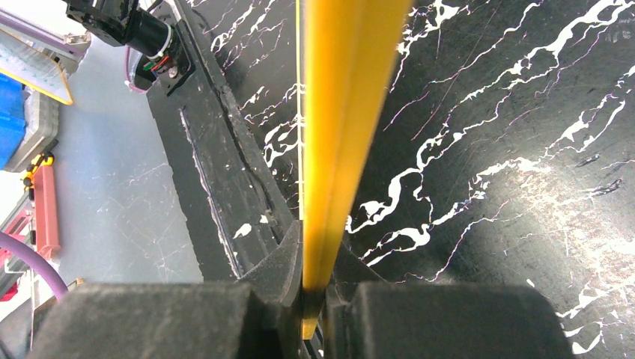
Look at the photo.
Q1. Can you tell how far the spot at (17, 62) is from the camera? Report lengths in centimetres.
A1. 67.9 cm

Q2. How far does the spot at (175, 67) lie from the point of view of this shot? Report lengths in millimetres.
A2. 518 mm

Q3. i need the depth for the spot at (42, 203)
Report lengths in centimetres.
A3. 66.4 cm

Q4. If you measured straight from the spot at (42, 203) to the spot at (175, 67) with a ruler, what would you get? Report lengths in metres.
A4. 0.437 m

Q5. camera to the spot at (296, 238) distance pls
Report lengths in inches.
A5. 4.6 in

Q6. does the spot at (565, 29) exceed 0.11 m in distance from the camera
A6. yes

